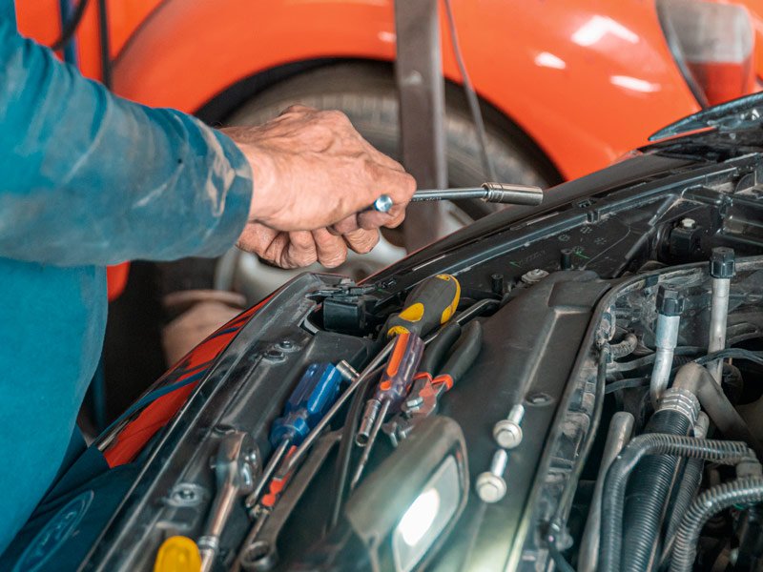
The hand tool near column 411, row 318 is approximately 1.7 in in width.
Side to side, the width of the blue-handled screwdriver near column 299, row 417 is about 1.1 in.
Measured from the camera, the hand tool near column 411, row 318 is 45.4 in away.
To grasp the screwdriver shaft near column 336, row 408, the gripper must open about 0.2 in.
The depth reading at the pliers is 41.0 in.
